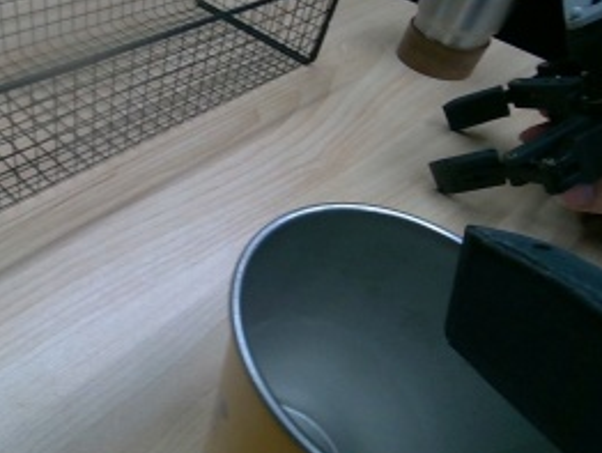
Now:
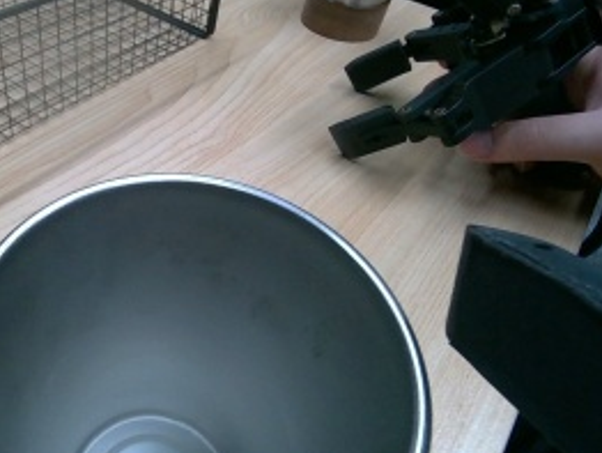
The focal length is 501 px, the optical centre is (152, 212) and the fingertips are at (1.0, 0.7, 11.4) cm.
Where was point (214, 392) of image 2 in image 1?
[346, 389]
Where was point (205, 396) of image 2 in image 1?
[334, 392]
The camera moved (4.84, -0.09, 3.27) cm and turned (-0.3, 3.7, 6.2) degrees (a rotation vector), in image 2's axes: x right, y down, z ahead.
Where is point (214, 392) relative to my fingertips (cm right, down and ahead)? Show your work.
Match in image 1: (346, 389)
Lens distortion: small
Corrected for the turn = (346, 389) rotated by (0.3, -3.7, -6.2) degrees = (327, 362)
Disparity in x = 327 - 214 = 113 px
Pixels from centre = 327 - 152 = 175 px
Depth = (focal length × move right - pixels from centre × move ahead) / disparity = (501 × 4.84 - 175 × 3.27) / 113 = (2424.84 - 572.25) / 113 = 1852.59 / 113 = 16.4 cm
Right of the camera = (x - centre x) × depth / focal length = (214 - 152) × 16.4 / 501 = 2.0 cm
Down from the camera = (y - centre y) × depth / focal length = (392 - 212) × 16.4 / 501 = 5.9 cm
From the fingertips = (right, down, depth) - fingertips = (2.0, 5.9, 16.4) - (1.0, 0.7, 11.4) = (1.0, 5.2, 5.0) cm
Would closing now pinch that exact spot? no
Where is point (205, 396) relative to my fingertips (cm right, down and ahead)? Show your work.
Match in image 1: (334, 392)
Lens distortion: small
Corrected for the turn = (334, 392) rotated by (0.3, -3.7, -6.2) degrees = (316, 367)
Disparity in x = 316 - 205 = 111 px
Pixels from centre = 316 - 152 = 164 px
Depth = (focal length × move right - pixels from centre × move ahead) / disparity = (501 × 4.84 - 164 × 3.27) / 111 = (2424.84 - 536.28) / 111 = 1888.56 / 111 = 17.0 cm
Right of the camera = (x - centre x) × depth / focal length = (205 - 152) × 17.0 / 501 = 1.8 cm
Down from the camera = (y - centre y) × depth / focal length = (396 - 212) × 17.0 / 501 = 6.2 cm
From the fingertips = (right, down, depth) - fingertips = (1.8, 6.2, 17.0) - (1.0, 0.7, 11.4) = (0.8, 5.5, 5.6) cm
Would closing now pinch that exact spot? no
